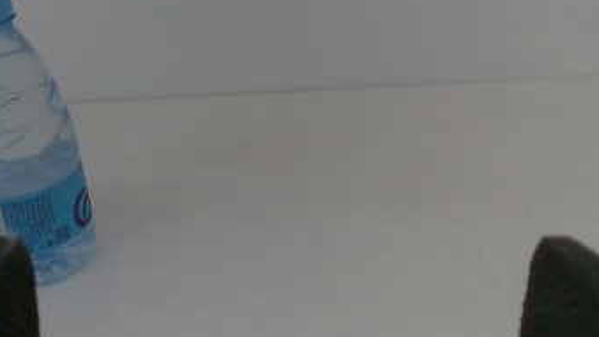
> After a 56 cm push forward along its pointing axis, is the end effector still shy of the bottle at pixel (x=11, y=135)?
No.
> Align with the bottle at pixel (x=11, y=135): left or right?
left
